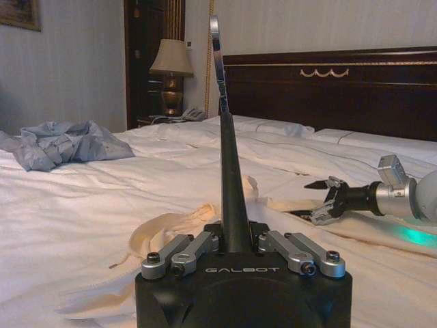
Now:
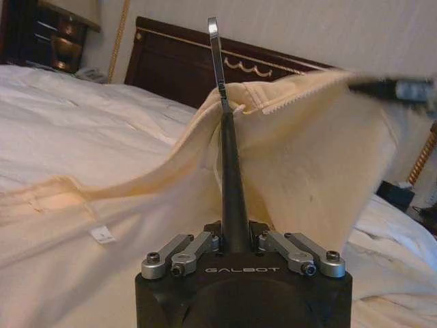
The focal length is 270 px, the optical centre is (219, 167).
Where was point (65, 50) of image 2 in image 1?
[172, 99]
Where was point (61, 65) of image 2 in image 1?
[170, 112]
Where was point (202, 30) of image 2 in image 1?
[275, 51]
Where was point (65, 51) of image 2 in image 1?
[171, 100]
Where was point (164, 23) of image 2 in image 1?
[241, 56]
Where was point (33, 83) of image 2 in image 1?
[162, 137]
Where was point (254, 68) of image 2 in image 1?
[330, 72]
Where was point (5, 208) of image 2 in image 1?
[189, 220]
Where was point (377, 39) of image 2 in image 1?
out of view
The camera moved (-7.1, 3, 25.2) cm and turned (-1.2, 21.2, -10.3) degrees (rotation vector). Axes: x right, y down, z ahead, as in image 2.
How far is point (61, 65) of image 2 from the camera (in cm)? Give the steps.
In image 1: (170, 112)
Lens distortion: small
Without the rotation = (170, 112) rotated by (1.2, -21.2, 10.3) degrees = (67, 79)
Disparity in y = 79 − 65 = 14 px
Pixels from centre = 79 − 167 = -88 px
Depth = (focal length × move down − pixels from centre × move ahead) / disparity = (270 × 3 − (-88) × 25.2) / 14 = (810 − (-2217.6)) / 14 = 3027.6 / 14 = 216.3 cm
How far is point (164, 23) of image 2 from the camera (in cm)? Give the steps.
In image 1: (241, 56)
Lens distortion: small
Without the rotation = (241, 56) rotated by (1.2, -21.2, 10.3) degrees = (160, 43)
Disparity in y = 43 − 23 = 20 px
Pixels from centre = 43 − 167 = -124 px
Depth = (focal length × move down − pixels from centre × move ahead) / disparity = (270 × 3 − (-124) × 25.2) / 20 = (810 − (-3124.8)) / 20 = 3934.8 / 20 = 196.7 cm
